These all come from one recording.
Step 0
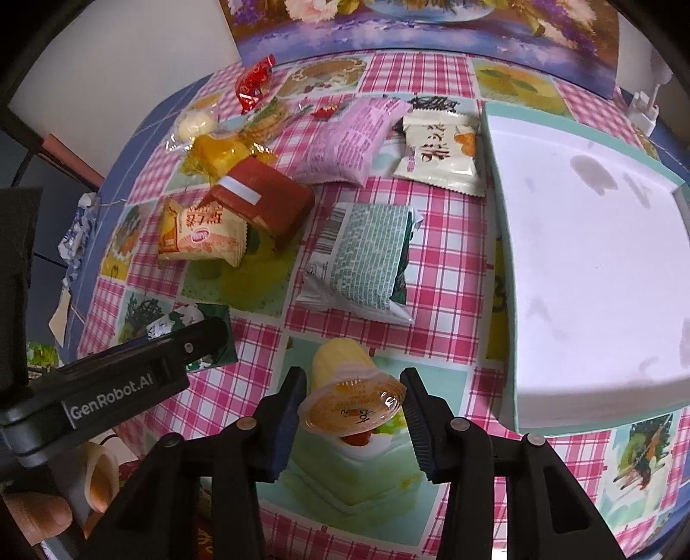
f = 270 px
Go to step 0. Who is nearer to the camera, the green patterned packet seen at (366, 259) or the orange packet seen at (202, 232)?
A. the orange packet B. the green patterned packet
B
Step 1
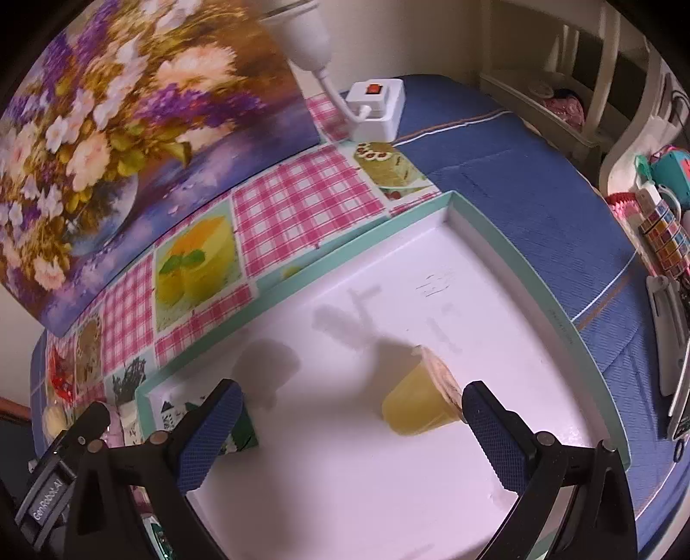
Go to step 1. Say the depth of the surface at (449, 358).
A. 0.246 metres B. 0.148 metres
B
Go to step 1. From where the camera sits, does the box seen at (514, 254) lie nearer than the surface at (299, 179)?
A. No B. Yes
B
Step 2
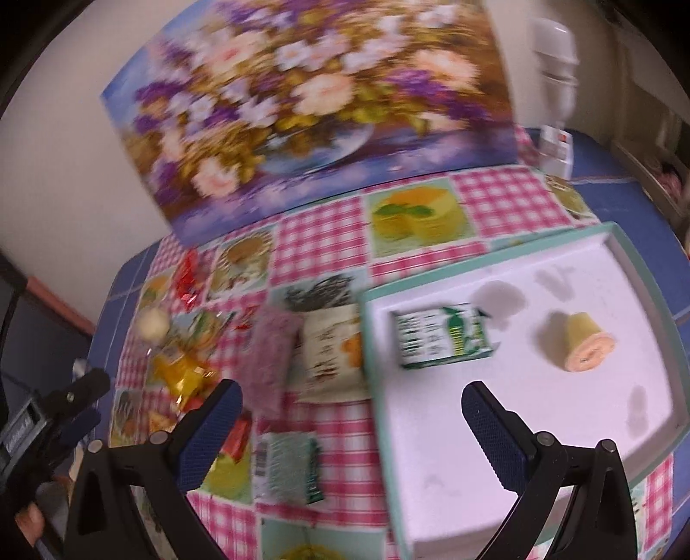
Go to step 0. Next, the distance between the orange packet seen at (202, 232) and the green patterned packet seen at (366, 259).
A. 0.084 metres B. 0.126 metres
B
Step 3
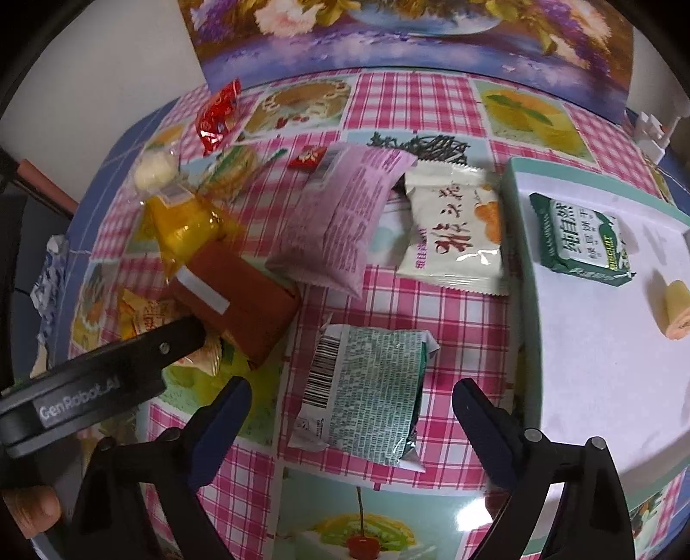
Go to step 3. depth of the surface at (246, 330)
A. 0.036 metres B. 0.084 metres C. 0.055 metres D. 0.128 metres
D
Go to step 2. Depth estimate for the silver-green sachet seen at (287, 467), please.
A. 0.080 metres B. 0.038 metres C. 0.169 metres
C
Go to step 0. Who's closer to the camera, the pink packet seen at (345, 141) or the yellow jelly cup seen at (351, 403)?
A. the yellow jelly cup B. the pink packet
A
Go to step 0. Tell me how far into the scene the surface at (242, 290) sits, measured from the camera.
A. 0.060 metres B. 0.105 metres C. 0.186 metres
C
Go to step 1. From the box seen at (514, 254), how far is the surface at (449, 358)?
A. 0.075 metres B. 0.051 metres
A
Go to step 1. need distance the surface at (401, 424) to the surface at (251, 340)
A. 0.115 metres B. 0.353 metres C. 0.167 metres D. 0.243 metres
A
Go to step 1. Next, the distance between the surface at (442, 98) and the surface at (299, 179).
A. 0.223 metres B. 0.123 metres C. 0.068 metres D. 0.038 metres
A
